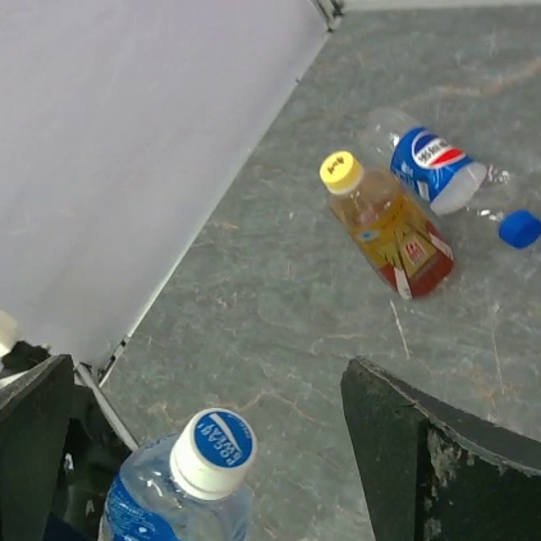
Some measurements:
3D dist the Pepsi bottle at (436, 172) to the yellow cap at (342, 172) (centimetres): 15
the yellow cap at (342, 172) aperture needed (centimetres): 3
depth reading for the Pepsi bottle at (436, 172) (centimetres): 48
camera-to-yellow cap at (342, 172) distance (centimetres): 39
